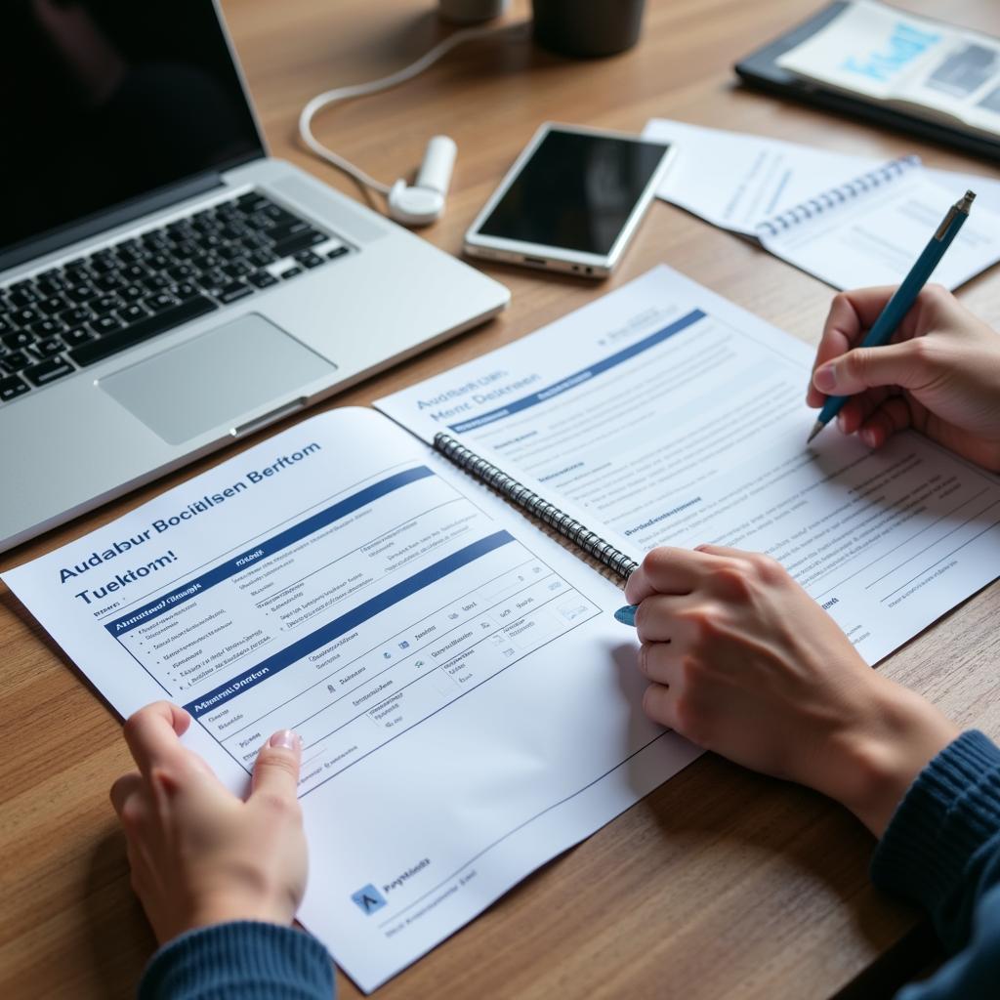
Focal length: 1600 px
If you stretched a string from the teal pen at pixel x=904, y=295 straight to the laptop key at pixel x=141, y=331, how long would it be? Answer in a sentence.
Measured in 3D, the distance from the teal pen at pixel x=904, y=295 to the laptop key at pixel x=141, y=331 is 37.9 centimetres.
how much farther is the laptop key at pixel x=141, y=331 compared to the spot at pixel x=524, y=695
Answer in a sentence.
The distance from the camera to the laptop key at pixel x=141, y=331 minus the distance to the spot at pixel x=524, y=695 comes out to 14.9 centimetres.
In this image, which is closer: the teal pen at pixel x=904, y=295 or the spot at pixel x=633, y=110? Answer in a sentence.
Between the spot at pixel x=633, y=110 and the teal pen at pixel x=904, y=295, the nearer to the camera turns out to be the teal pen at pixel x=904, y=295.
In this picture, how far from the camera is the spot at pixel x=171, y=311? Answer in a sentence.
The camera sees the spot at pixel x=171, y=311 at a depth of 82.1 centimetres.
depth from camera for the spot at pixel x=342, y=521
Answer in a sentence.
The camera is separated from the spot at pixel x=342, y=521 by 73.0 centimetres.
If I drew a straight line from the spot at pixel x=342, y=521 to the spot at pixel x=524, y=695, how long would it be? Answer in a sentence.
The real-world distance between the spot at pixel x=342, y=521 and the spot at pixel x=524, y=695 is approximately 12.8 centimetres.
